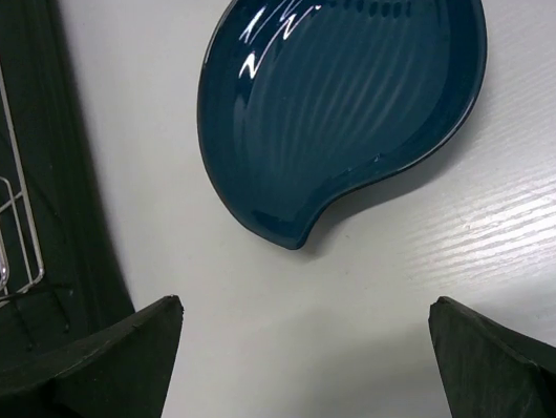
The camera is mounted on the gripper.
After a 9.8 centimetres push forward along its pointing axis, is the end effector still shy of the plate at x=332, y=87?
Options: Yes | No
Yes
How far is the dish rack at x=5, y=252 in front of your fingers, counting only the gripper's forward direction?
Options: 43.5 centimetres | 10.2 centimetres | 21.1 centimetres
10.2 centimetres
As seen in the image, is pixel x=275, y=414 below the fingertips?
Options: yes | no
yes
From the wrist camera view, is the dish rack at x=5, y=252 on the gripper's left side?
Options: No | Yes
Yes
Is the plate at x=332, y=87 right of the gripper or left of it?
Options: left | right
right
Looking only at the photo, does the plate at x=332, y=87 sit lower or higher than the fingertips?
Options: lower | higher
higher
